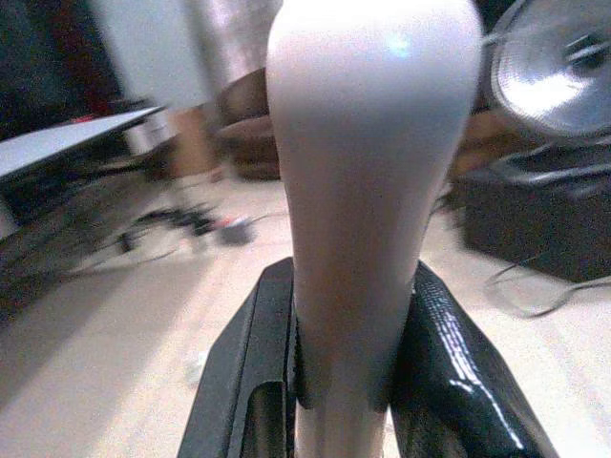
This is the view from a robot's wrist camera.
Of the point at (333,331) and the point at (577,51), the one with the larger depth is the point at (577,51).
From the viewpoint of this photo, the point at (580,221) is 101.1 cm away.
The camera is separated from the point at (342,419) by 7.7 cm.
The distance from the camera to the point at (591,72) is 98.4 cm.
